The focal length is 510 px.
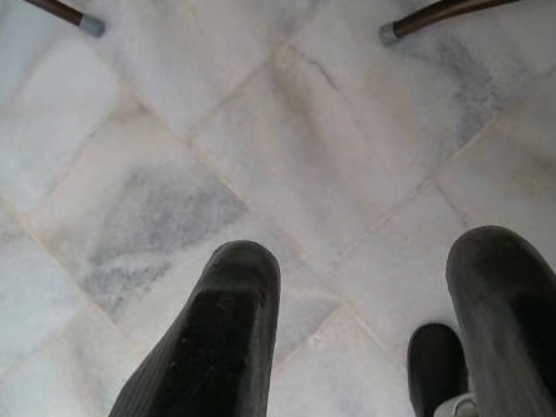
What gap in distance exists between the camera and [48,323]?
2.456ft

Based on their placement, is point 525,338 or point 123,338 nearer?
point 525,338

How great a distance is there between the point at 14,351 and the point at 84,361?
0.11 meters

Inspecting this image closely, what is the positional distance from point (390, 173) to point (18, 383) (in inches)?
23.22

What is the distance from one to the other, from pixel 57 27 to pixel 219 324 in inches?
33.77

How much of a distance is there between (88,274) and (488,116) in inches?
22.81

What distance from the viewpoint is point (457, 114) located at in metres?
0.66

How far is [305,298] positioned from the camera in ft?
2.19

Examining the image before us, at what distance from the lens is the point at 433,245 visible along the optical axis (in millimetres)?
640

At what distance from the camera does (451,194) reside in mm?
646

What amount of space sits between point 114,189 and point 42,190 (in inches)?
4.48

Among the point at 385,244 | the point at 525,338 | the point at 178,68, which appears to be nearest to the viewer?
the point at 525,338

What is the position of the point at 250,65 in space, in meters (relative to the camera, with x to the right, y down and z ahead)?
(-0.037, -0.196, 0.731)

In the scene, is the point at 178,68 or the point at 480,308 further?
the point at 178,68

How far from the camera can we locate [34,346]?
2.460 ft

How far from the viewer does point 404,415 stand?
62.1 cm

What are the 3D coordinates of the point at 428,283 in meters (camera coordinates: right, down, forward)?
(0.189, 0.093, 0.634)

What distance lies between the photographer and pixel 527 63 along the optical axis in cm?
64.9

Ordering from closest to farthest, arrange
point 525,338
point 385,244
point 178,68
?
point 525,338, point 385,244, point 178,68

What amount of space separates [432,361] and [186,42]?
21.30 inches

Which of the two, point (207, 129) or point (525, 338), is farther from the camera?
point (207, 129)

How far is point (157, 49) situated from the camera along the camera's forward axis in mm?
767

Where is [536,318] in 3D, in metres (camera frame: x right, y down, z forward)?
(0.036, 0.015, 0.068)
